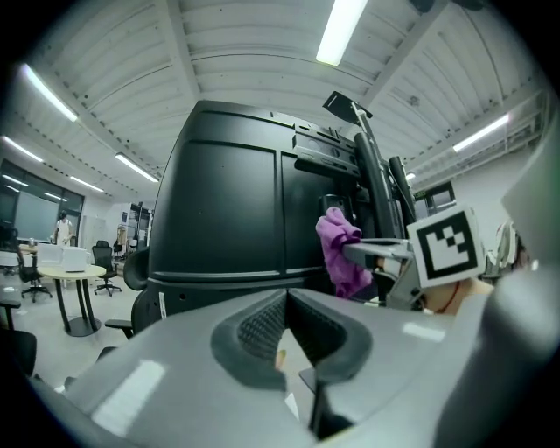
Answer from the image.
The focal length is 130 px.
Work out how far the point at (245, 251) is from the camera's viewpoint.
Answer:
26.4cm
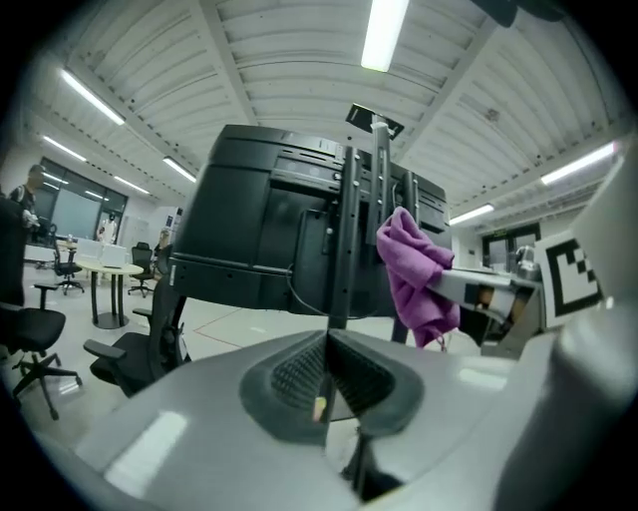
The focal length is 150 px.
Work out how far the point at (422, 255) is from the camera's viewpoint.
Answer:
15.0cm
